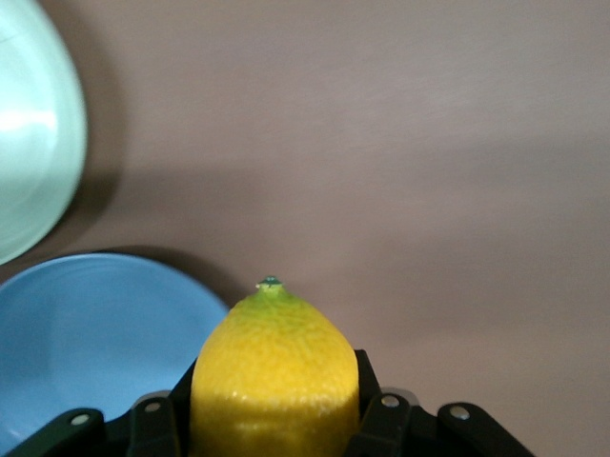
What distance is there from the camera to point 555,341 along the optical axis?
0.297 meters

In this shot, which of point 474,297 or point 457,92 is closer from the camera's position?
point 457,92

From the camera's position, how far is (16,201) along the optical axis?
230 mm

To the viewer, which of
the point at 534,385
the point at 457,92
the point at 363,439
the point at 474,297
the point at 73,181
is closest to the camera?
the point at 363,439

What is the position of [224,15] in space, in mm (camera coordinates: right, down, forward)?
(-51, -132, 225)

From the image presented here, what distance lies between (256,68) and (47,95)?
126 millimetres

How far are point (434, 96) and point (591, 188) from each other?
0.458 feet

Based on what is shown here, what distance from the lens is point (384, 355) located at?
288mm

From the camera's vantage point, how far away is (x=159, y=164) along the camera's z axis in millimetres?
242

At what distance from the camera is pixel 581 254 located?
0.921ft

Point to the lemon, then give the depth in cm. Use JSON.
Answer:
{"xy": [274, 376], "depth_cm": 10.1}

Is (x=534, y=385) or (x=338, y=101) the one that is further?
(x=534, y=385)

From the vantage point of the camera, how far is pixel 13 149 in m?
0.225

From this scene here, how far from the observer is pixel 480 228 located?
270 mm

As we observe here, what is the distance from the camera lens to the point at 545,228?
0.274m

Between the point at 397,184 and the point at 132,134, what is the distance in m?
0.179

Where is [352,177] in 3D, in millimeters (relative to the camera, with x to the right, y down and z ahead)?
(31, -36, 254)

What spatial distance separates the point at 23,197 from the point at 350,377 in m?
0.234
